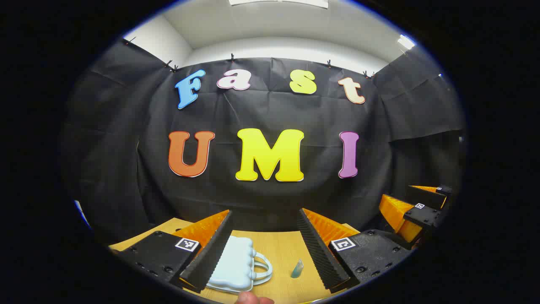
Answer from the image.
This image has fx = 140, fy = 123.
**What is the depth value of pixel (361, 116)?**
Around 67.9 centimetres.

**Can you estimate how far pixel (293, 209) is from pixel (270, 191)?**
About 17.5 centimetres, straight-line.

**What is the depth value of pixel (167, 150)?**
Estimated at 65.4 centimetres.

